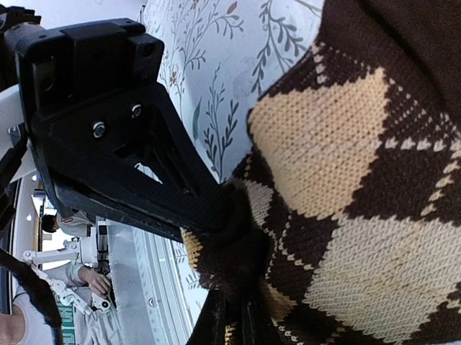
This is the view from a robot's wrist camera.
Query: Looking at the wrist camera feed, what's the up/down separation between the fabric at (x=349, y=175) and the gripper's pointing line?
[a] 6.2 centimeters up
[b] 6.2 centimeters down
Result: a
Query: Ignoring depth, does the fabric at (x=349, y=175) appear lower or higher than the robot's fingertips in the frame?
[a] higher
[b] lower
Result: a
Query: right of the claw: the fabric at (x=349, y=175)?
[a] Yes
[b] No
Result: a
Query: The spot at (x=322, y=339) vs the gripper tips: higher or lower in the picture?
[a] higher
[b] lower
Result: b
